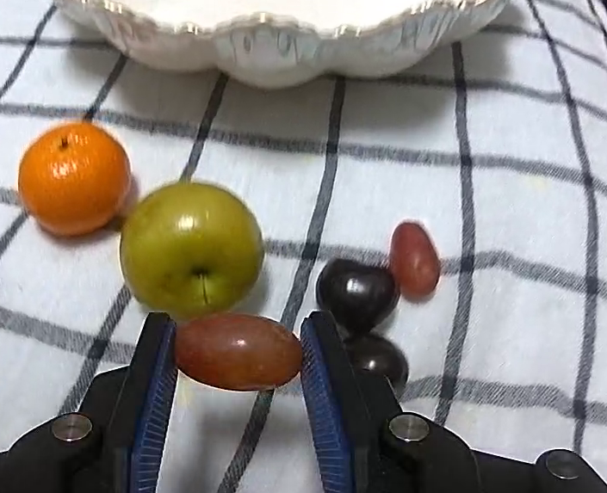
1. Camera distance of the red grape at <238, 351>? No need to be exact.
Maybe 11 centimetres.
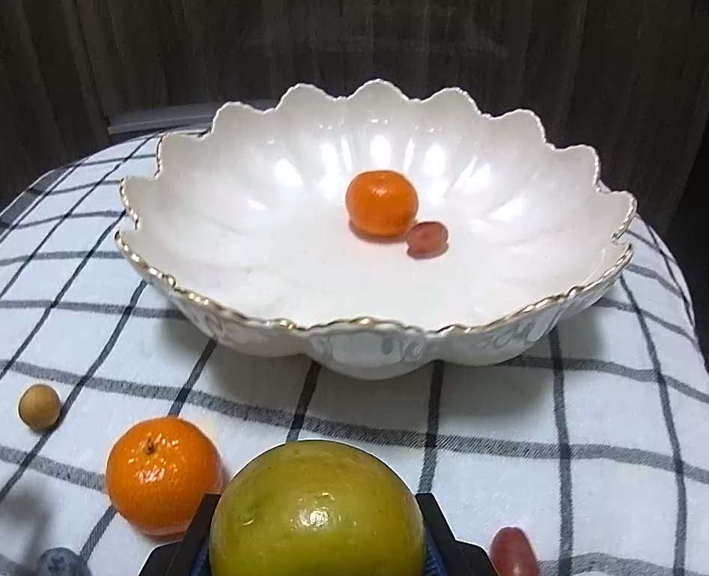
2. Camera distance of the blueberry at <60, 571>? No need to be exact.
Maybe 12 centimetres.
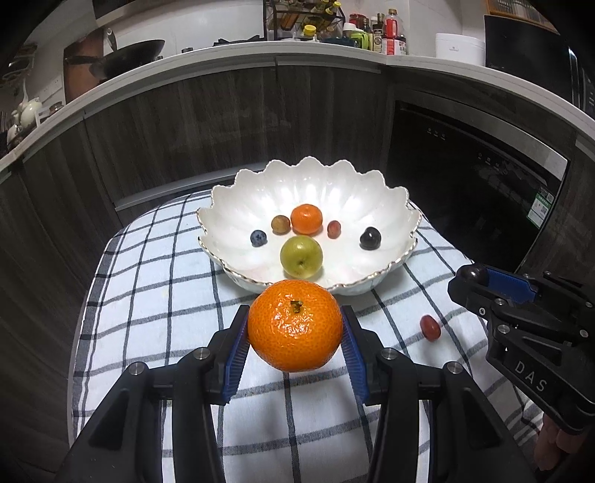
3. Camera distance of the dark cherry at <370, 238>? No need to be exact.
Maybe 29 centimetres.
